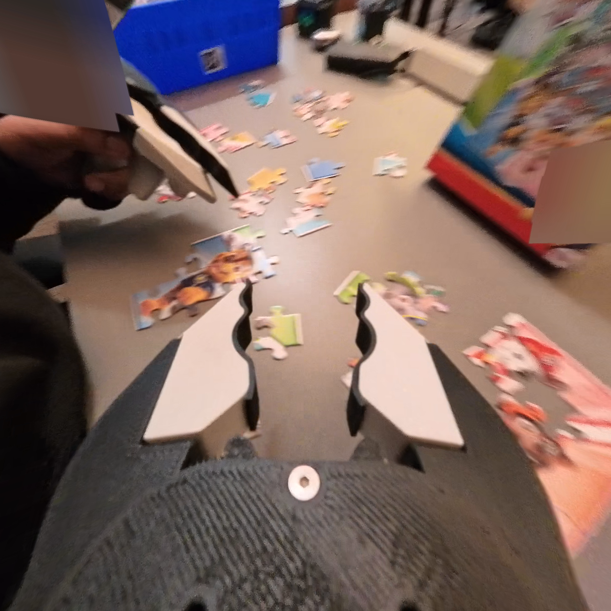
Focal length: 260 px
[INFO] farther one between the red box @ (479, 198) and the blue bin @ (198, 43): blue bin
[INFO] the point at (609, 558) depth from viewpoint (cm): 15.0
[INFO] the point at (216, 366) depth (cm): 8.0
